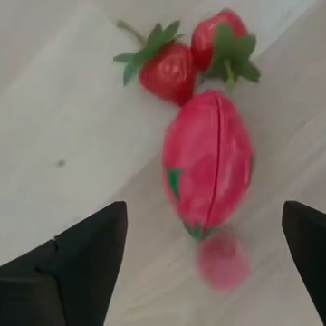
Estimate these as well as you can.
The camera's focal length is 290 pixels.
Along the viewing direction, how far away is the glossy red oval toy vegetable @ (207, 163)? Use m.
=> 0.133 m
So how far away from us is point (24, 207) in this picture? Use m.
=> 0.193 m
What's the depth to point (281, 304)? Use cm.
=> 18.0 cm
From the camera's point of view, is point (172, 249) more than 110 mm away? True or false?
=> True
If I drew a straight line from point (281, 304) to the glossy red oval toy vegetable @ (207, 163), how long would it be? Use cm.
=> 11.5 cm
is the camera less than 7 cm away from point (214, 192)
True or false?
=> False
